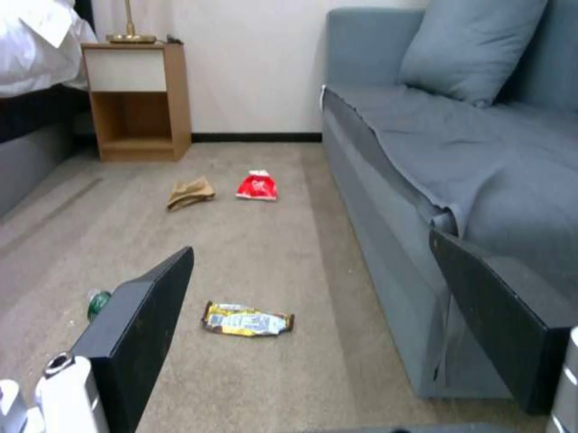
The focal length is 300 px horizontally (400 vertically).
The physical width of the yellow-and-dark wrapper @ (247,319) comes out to 6.0 cm.
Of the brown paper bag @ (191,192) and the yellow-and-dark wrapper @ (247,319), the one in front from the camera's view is the yellow-and-dark wrapper.
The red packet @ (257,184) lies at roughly 120.3 cm from the camera.
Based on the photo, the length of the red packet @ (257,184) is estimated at 14.4 cm.
